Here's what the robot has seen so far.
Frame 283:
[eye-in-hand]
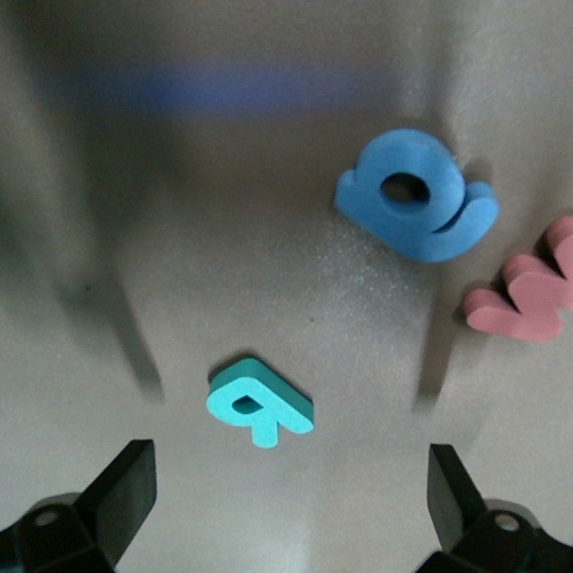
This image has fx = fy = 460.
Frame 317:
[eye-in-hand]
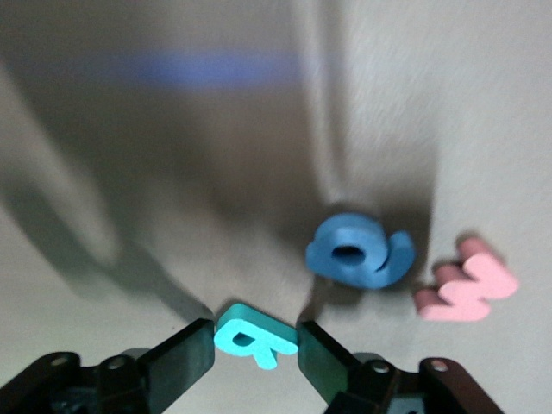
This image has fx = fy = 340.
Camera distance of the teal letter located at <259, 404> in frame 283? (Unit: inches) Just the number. 6.0
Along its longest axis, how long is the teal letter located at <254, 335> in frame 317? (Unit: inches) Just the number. 1.4
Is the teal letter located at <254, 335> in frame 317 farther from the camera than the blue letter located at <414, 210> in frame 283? Yes
